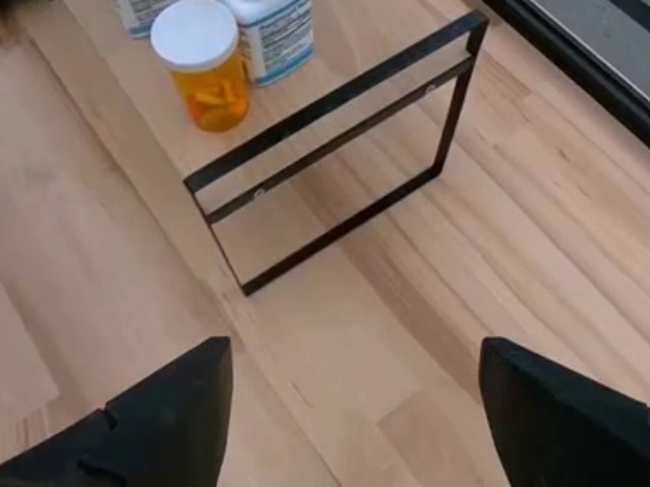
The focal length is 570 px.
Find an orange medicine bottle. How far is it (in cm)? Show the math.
Pixel: (196, 35)
Edge pixels: (177, 2), (241, 119)
Size in the image = √((241 − 177)² + (119 − 2)²) = 133 px
Physical size ≈ 7.4 cm
Distance from the camera = focal length × physical size ÷ size in the image = 570 × 7.4 ÷ 133 = 31.7 cm
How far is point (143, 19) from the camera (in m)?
0.362
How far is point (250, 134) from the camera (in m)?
0.346
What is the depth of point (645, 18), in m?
1.577
